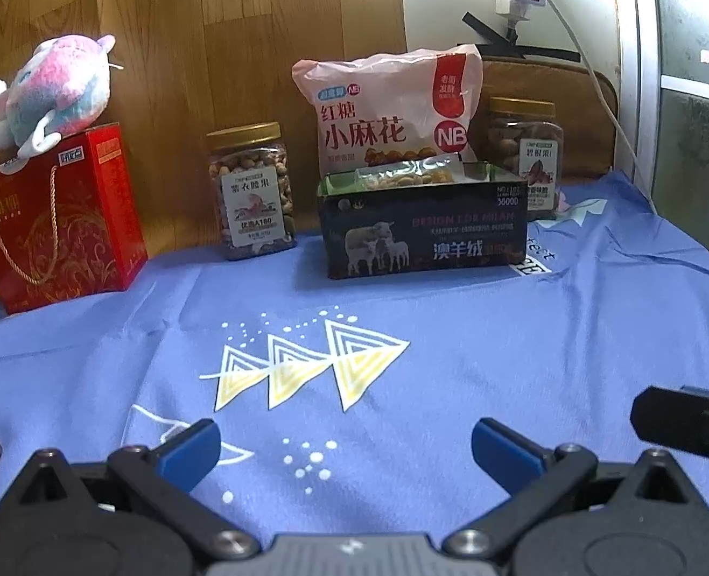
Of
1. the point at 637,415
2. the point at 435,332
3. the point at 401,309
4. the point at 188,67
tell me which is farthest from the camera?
the point at 188,67

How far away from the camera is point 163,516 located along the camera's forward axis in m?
0.061

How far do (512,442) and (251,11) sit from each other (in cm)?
54.9

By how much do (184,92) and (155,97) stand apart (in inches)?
1.64

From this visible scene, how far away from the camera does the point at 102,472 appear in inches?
3.05

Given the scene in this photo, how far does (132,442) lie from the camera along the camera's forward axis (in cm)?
21.0

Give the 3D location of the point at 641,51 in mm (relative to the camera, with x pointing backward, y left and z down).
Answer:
(-472, -494, -431)

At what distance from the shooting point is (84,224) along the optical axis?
384 mm

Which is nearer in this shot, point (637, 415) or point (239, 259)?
point (637, 415)

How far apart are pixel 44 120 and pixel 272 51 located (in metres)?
0.295

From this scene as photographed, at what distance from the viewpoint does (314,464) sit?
0.199m

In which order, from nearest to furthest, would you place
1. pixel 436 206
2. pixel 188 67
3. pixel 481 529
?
pixel 481 529 < pixel 436 206 < pixel 188 67

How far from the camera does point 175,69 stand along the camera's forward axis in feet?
1.448

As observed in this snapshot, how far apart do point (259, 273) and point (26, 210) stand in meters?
0.308

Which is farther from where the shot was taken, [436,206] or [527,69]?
[527,69]

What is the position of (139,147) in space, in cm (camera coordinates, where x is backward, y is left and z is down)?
(-47.7, 29.6, -20.2)

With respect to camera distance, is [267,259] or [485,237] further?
[267,259]

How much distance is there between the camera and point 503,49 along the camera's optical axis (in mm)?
500

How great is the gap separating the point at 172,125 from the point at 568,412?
21.66 inches

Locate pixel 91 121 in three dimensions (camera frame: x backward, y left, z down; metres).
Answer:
(-0.380, 0.314, -0.212)

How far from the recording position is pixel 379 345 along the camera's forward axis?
28.9cm

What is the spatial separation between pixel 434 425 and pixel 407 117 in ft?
1.231

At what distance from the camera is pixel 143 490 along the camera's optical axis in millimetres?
69
